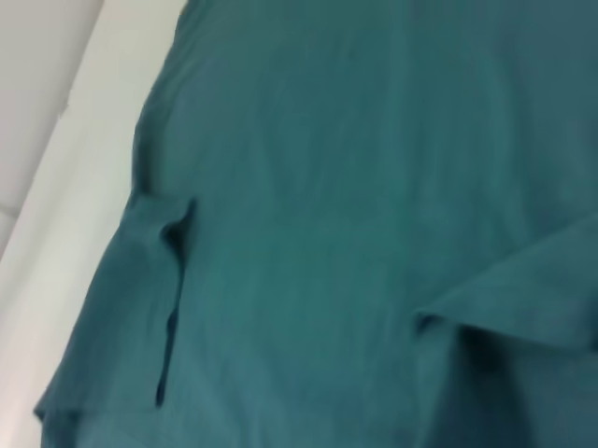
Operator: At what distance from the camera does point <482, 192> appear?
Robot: 302 mm
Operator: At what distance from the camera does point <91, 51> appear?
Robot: 815 mm
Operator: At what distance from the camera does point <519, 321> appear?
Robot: 251 mm
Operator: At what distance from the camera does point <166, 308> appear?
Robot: 461 mm
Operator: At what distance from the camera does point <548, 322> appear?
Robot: 232 mm
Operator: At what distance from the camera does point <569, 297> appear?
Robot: 233 mm
